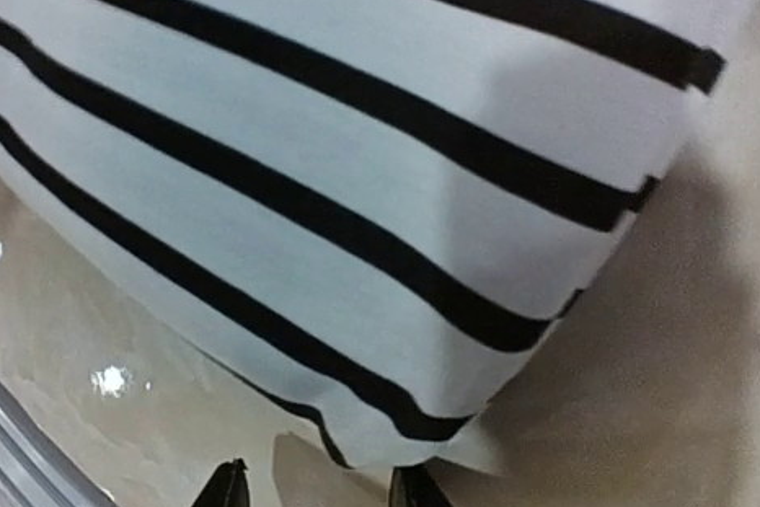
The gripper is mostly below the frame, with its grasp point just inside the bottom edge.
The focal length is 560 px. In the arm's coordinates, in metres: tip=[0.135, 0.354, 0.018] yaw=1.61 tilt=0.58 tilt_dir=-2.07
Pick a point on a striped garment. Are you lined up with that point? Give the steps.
Striped garment: at (416, 23)
Where the gripper would land: (343, 460)
Gap right in the image ~ 0.017 m
Gap up in the image ~ 0.078 m
Image right, in the arm's axes = (cos(yaw), sin(yaw)) = (cos(1.61), sin(1.61)) = (-0.039, 0.999)
Image up, in the arm's axes = (-sin(yaw), cos(yaw)) = (-0.999, -0.039)
Move = gap right * image right + gap up * image up = 0.017 * (-0.039, 0.999) + 0.078 * (-0.999, -0.039) = (-0.079, 0.014) m
New position = tip + move = (0.135, 0.354) + (-0.079, 0.014) = (0.056, 0.368) m
Distance to move = sqrt((-0.079)**2 + 0.014**2) = 0.080 m
Lined up (within 0.02 m)? 0.080 >= 0.02, so no
